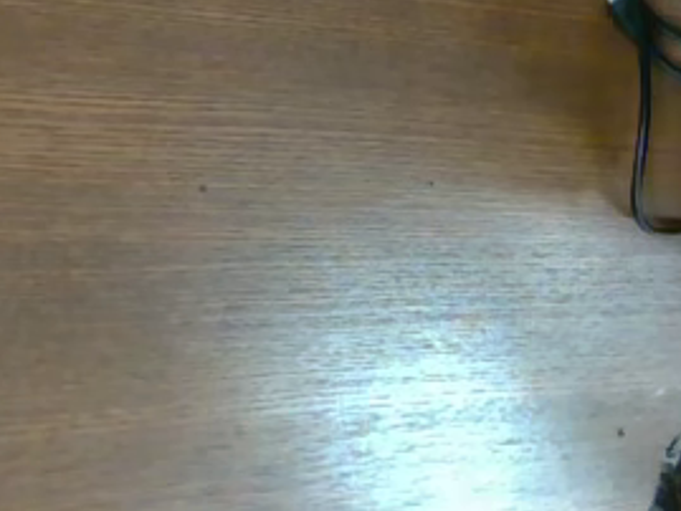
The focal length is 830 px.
Is the camera more than 20 cm away from the surface at [221, 135]? Answer yes or no.
Yes
How far back from the lens is the surface at [325, 302]? Report lengths in cm.
About 28.7 cm
Does the surface at [34, 426] fall at a range of less than 60 cm from the camera? Answer yes or no.
Yes
What's the distance to the surface at [41, 461] from the camera position? Report lengths in cm.
About 27.2 cm
